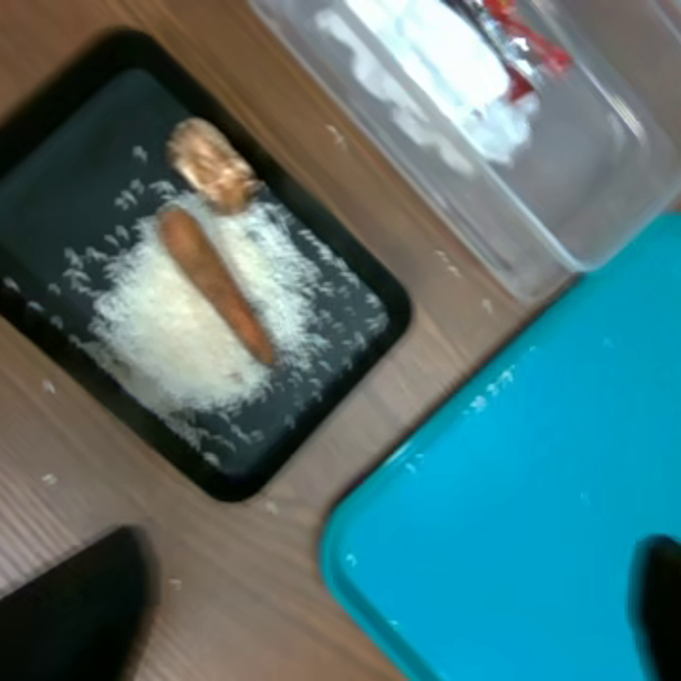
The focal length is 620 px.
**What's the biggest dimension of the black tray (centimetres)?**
28.2

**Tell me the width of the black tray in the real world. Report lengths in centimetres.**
19.7

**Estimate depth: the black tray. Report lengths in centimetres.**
39.4

